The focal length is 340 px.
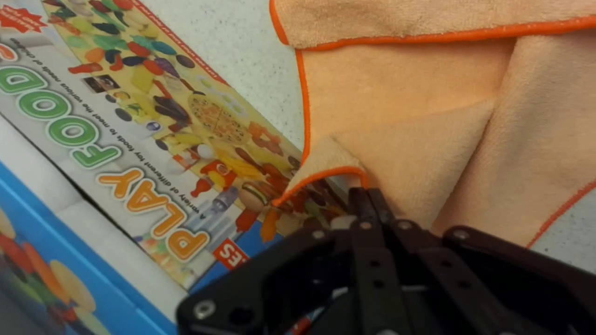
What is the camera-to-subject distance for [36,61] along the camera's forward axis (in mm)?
203

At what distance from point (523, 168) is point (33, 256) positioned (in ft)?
0.889

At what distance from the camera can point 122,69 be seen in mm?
238

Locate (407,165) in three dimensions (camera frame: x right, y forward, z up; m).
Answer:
(0.060, 0.191, 0.001)

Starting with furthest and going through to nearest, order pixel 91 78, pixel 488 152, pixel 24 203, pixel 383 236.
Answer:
pixel 91 78 → pixel 488 152 → pixel 24 203 → pixel 383 236

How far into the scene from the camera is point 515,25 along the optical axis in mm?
165

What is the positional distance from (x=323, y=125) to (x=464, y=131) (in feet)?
0.281

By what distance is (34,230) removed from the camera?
0.165 m

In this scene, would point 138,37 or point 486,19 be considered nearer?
point 486,19

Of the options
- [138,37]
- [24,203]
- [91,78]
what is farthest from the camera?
[138,37]

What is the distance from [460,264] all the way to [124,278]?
14.5cm

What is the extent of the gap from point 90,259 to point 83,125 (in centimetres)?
7.9

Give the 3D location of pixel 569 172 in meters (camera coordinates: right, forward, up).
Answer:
(0.150, 0.190, -0.002)

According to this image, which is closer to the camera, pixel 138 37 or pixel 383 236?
pixel 383 236

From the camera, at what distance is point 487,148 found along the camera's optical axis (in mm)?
185

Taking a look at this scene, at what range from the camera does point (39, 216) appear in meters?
0.158

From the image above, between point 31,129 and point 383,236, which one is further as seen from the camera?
point 31,129

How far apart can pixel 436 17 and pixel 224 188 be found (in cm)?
15.9

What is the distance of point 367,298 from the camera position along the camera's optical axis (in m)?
0.082

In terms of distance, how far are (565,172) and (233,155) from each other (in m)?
0.204

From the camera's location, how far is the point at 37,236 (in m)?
0.166

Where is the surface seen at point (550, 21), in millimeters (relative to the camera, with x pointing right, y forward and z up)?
(116, 158, 68)

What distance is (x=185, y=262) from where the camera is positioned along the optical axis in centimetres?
17.7
